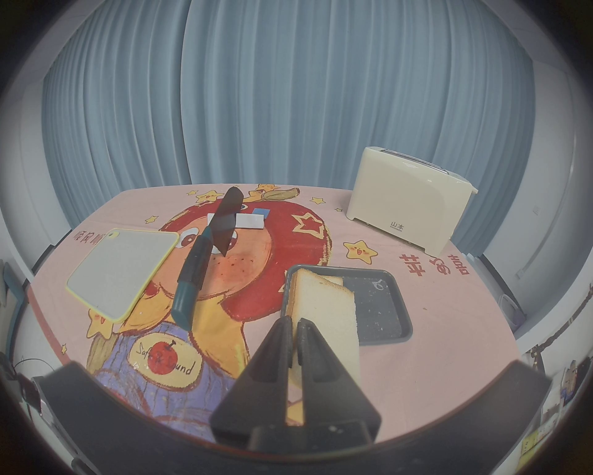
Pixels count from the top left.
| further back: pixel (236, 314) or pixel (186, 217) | pixel (186, 217) |
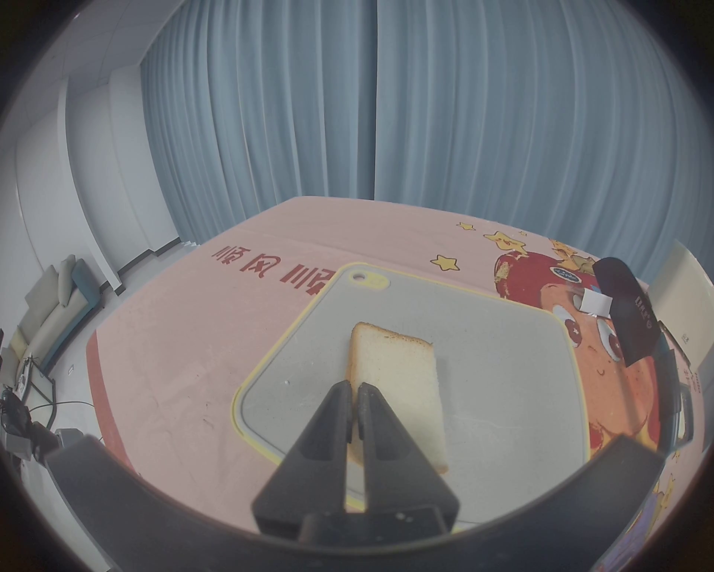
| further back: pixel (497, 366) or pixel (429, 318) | pixel (429, 318) |
